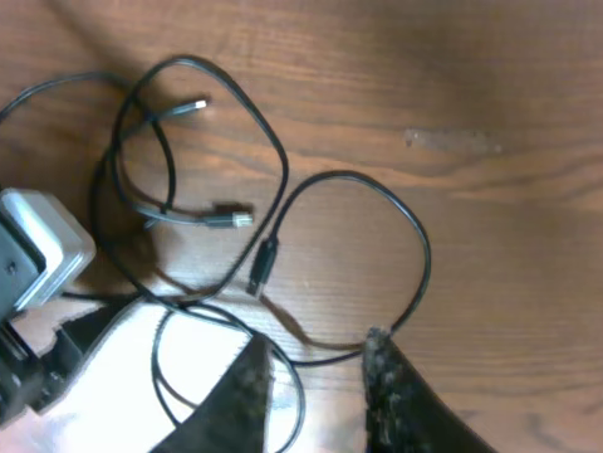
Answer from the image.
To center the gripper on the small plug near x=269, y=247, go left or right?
Left
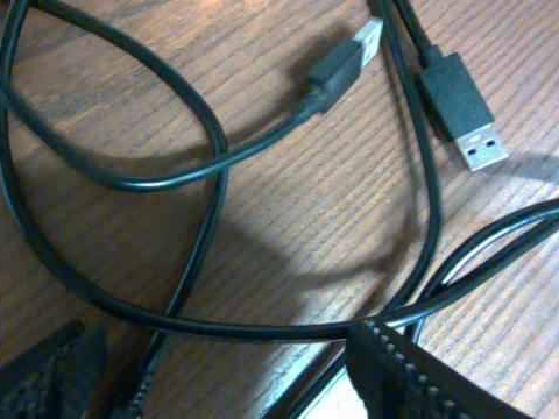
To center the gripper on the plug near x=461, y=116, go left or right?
Right
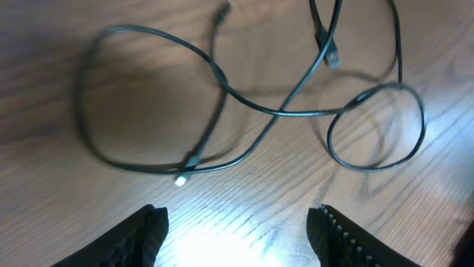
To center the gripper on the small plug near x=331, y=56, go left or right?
Right
